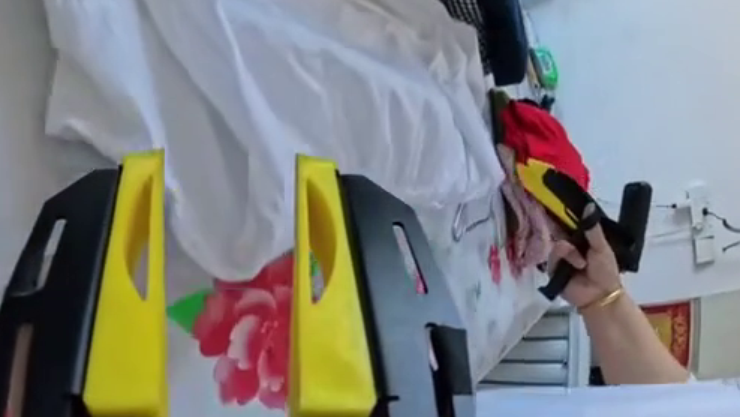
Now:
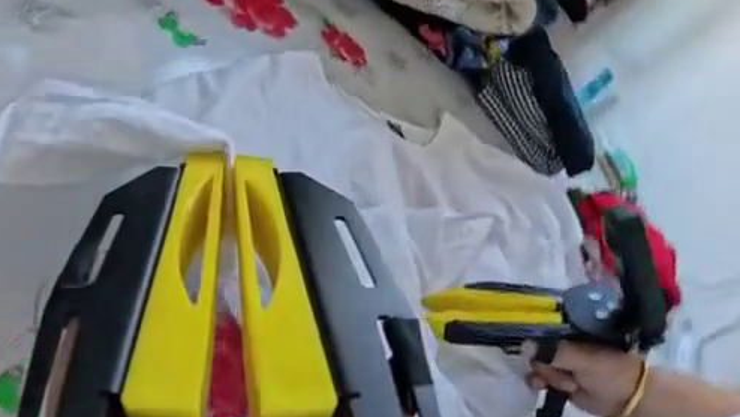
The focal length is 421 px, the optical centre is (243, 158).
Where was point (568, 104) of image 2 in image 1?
[510, 8]
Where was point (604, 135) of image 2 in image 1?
[532, 32]
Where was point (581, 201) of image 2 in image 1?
[502, 106]
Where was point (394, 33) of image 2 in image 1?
out of view
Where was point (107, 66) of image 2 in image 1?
out of view
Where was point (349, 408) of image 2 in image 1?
on the gripper
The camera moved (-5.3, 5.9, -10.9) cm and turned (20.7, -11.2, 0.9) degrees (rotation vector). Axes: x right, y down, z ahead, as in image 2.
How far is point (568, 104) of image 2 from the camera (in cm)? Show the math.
In image 1: (510, 8)
Lens distortion: too large to triangulate
Estimated depth ≈ 74.6 cm
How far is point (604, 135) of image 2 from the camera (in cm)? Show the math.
In image 1: (532, 32)
Lens distortion: too large to triangulate
Estimated depth ≈ 181.2 cm
